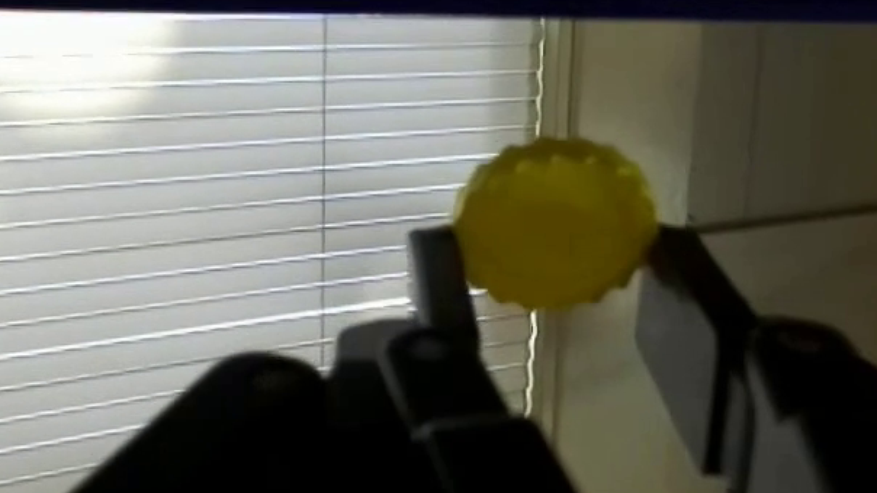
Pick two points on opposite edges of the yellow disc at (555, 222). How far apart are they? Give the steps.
Actual size ≈ 2.8 cm
Edges: (531, 139), (579, 304)
Apparent size = √((579 − 531)² + (304 − 139)²) = 172 px
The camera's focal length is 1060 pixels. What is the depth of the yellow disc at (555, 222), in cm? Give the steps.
Depth = focal length × actual size ÷ apparent size = 1060 × 2.8 ÷ 172 = 17.3 cm
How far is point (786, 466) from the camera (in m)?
0.106
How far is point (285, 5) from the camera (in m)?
0.167
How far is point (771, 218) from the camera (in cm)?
89.1
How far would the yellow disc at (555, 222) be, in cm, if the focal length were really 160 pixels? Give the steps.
Depth = focal length × actual size ÷ apparent size = 160 × 2.8 ÷ 172 = 2.6 cm
